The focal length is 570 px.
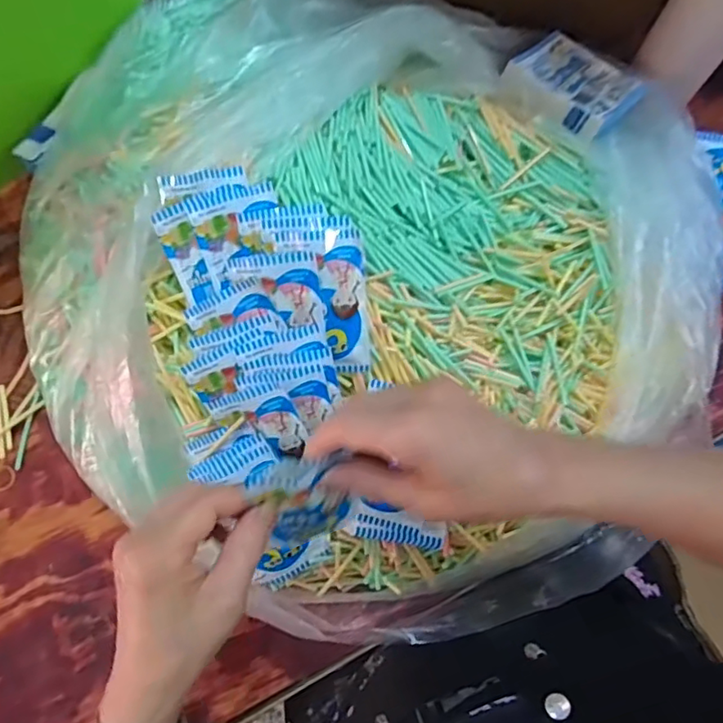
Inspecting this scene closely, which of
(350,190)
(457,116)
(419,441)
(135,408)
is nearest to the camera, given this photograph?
(419,441)

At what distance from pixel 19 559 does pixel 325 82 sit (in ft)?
1.52

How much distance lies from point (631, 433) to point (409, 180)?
0.26 metres

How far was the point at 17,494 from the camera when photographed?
0.48 m

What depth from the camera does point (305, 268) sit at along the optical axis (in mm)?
407

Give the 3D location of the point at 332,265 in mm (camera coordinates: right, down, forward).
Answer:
(-21, -66, 414)

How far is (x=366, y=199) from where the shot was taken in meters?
0.46

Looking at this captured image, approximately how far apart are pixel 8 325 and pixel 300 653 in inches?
15.51

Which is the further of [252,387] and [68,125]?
[68,125]

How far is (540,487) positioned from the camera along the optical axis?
282mm

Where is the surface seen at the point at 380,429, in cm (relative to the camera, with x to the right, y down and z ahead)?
(0.9, 3.4, 27.5)

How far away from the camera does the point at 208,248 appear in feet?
1.38

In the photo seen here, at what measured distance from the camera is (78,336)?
1.420ft

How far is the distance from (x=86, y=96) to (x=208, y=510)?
1.268 feet

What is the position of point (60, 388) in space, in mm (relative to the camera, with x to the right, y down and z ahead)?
(-240, 23, 448)

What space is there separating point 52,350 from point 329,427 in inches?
11.39

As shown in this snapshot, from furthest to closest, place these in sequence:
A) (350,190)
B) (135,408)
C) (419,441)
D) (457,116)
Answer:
(457,116)
(350,190)
(135,408)
(419,441)

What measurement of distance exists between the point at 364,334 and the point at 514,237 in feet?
0.55

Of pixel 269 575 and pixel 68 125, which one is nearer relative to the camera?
pixel 269 575

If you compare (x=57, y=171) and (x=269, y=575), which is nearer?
(x=269, y=575)

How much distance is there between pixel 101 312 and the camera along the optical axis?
1.317ft

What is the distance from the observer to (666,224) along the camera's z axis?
474 mm

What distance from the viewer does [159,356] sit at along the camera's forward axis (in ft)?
1.44
